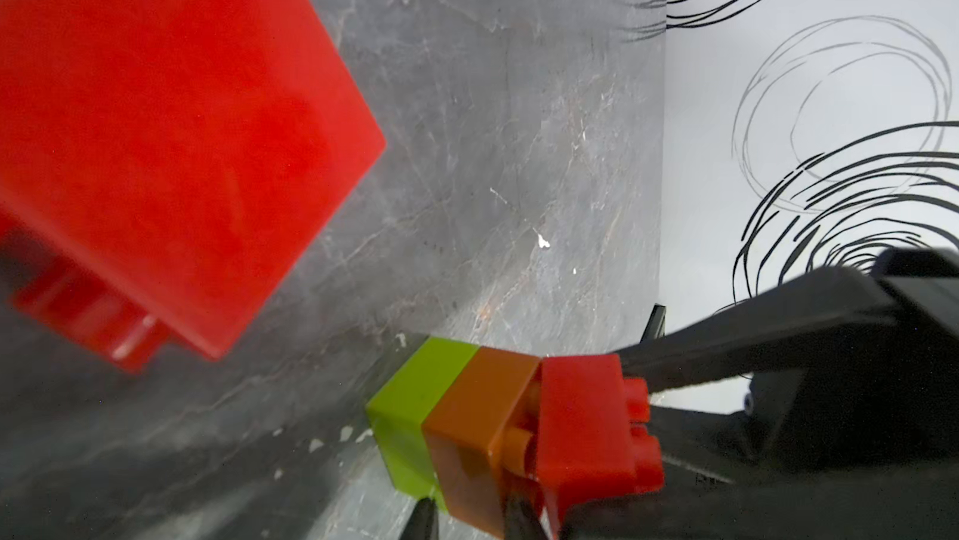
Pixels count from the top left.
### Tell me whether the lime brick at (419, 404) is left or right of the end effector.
left

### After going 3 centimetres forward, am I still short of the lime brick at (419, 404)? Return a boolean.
false

